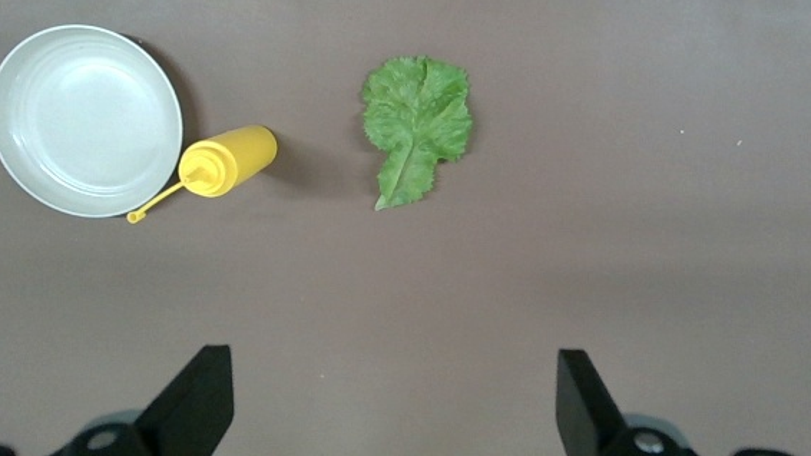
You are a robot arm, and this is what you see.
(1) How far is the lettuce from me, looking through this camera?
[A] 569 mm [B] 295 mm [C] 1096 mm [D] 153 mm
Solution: A
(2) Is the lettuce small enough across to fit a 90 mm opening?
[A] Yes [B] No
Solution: B
